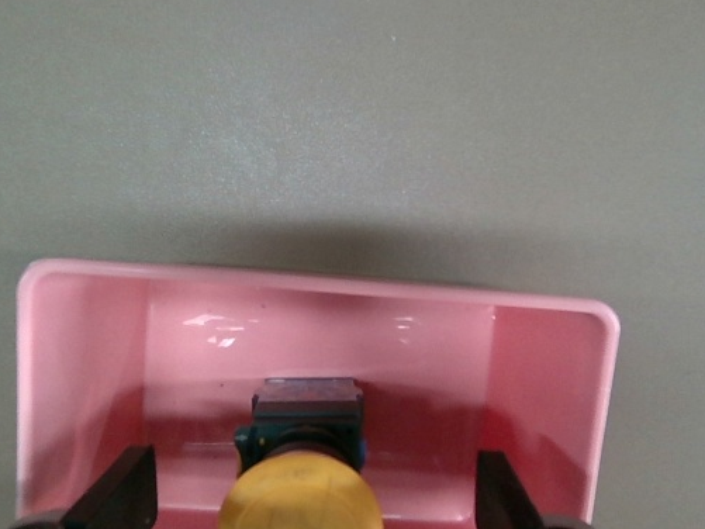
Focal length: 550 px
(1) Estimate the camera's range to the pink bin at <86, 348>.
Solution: about 150 millimetres
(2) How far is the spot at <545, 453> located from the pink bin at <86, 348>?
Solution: about 138 millimetres
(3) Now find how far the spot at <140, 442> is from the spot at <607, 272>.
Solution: about 187 millimetres
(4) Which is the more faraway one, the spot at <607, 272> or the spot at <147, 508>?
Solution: the spot at <607, 272>
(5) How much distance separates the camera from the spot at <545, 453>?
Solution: about 167 millimetres
